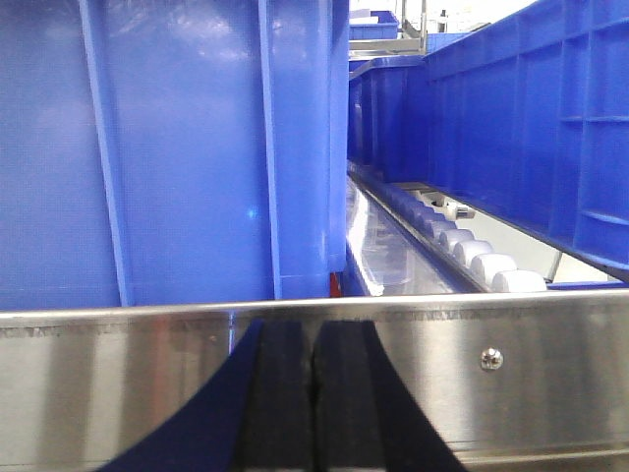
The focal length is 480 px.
1. Please tell me the depth of the point at <254, 234> as seen from the camera. Give it in cm. Round it. Don't use digits.
twenty-two centimetres
2. Where in the image can you see a steel shelf rail?
<491, 394>
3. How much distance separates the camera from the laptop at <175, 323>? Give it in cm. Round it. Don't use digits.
laptop not found
